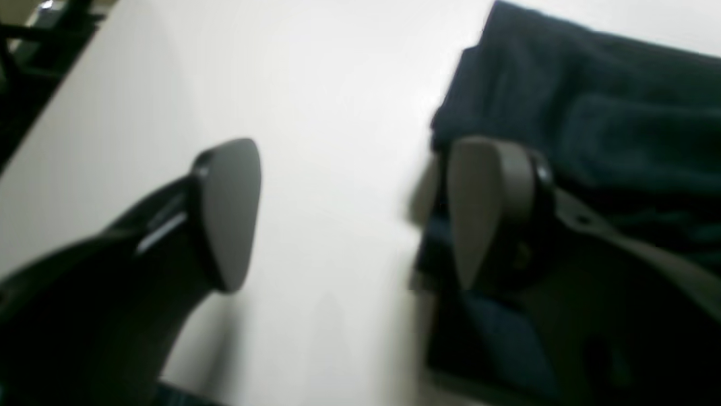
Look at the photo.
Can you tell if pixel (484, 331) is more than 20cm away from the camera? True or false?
false

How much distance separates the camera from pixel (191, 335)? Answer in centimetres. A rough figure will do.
About 15cm from the camera.

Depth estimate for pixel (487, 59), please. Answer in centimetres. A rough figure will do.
14cm, roughly.

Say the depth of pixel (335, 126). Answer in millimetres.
I'd estimate 171mm.

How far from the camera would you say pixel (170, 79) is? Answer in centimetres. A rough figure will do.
Estimated at 20cm.

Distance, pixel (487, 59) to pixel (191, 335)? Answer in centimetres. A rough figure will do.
Around 16cm, point to point.

